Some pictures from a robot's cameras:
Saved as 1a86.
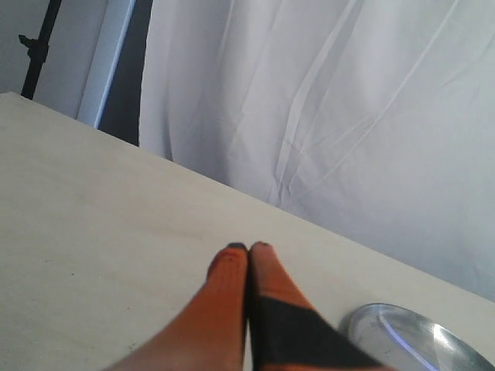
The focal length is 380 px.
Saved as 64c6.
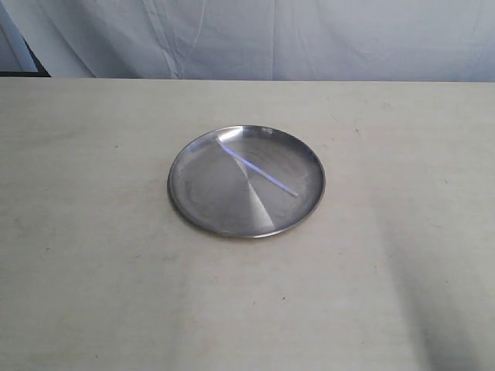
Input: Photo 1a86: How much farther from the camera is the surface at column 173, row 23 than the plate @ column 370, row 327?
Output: 308 millimetres
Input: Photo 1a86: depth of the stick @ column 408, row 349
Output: 504 millimetres
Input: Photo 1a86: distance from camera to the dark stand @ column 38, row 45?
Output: 773 millimetres
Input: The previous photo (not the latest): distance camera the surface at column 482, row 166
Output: 832 millimetres
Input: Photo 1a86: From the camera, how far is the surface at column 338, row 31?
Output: 771 millimetres
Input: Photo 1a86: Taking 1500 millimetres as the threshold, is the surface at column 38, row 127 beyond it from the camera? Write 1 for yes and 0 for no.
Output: 0
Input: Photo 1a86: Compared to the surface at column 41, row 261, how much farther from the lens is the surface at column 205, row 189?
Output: 290 millimetres
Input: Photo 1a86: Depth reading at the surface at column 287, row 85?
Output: 812 millimetres
